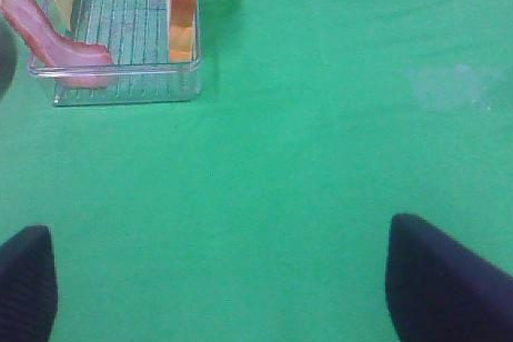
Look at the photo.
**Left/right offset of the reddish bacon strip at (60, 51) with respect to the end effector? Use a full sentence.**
Measured left/right from the fingertips, the reddish bacon strip at (60, 51) sits 117 mm left.

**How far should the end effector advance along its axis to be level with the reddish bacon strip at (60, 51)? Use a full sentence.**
For the fingertips to be even with the reddish bacon strip at (60, 51), the arm must advance 337 mm.

